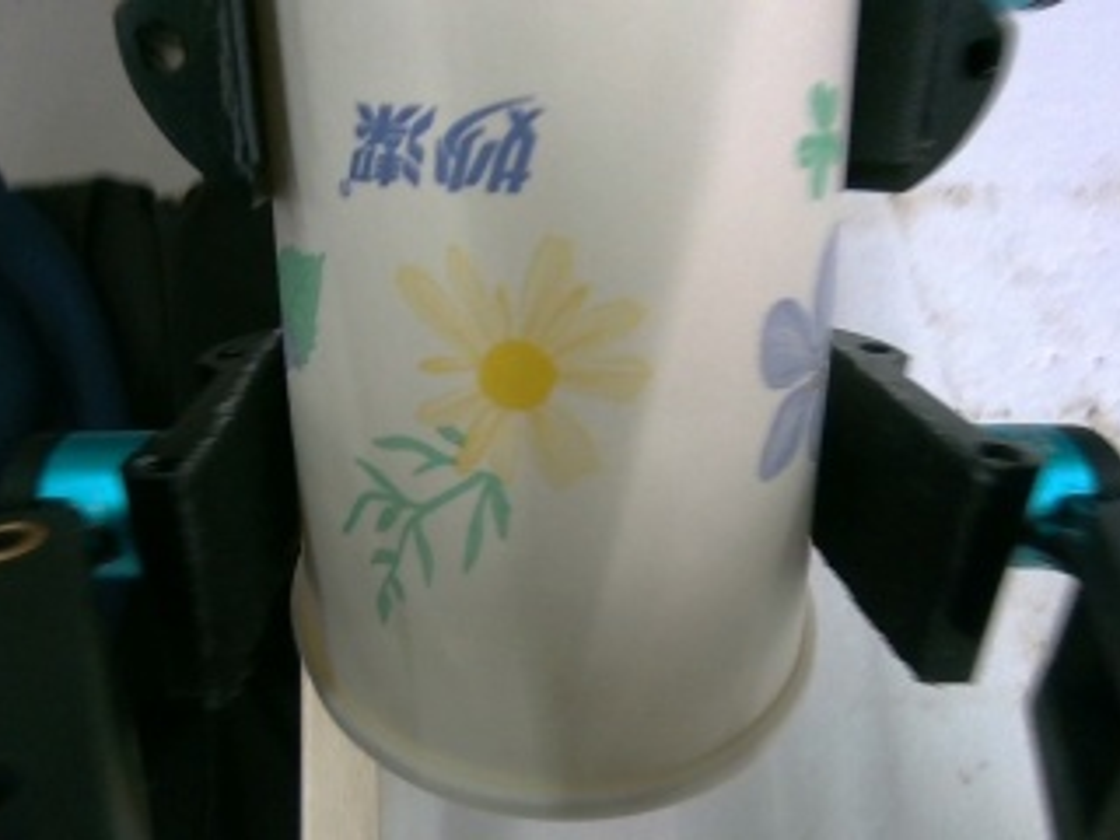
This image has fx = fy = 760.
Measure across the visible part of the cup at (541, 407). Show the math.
True size ~ 5.9 cm
Edge pixels: (292, 407), (824, 407)
Size in the image = 824 - 292 = 532 px
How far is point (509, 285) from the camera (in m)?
0.069
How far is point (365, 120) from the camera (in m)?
0.067
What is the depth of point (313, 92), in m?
0.070
